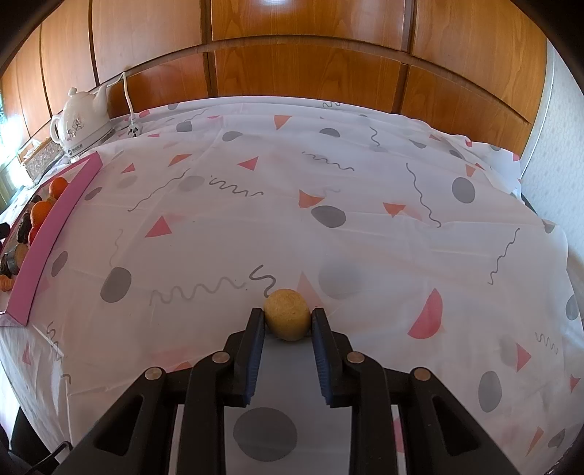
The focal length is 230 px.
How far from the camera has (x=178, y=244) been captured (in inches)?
6.45

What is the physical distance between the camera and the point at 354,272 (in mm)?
150

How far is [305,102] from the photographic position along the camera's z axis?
0.355 m

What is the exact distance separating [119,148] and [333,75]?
0.421 meters

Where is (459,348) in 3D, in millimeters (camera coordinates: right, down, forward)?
(118, 64, 109)

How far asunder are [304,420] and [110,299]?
154mm

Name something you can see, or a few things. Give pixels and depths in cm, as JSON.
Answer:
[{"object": "patterned tablecloth", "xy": [329, 219], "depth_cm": 18.4}, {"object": "tan round fruit", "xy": [287, 320], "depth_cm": 11.3}]

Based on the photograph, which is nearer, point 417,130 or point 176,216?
point 176,216

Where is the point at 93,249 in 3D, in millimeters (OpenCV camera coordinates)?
(-185, -5, 156)

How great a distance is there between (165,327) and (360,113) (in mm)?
439

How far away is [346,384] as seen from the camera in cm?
6.6

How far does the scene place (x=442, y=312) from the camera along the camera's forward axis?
12.7 centimetres

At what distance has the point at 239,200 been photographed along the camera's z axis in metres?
0.198

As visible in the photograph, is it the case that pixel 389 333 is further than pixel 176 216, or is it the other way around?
pixel 176 216

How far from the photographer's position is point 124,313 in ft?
0.401

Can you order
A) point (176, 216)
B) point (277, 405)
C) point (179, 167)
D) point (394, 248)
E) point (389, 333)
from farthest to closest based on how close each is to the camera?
point (179, 167) → point (176, 216) → point (394, 248) → point (389, 333) → point (277, 405)

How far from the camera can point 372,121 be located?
0.329m

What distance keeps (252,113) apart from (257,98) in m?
0.056
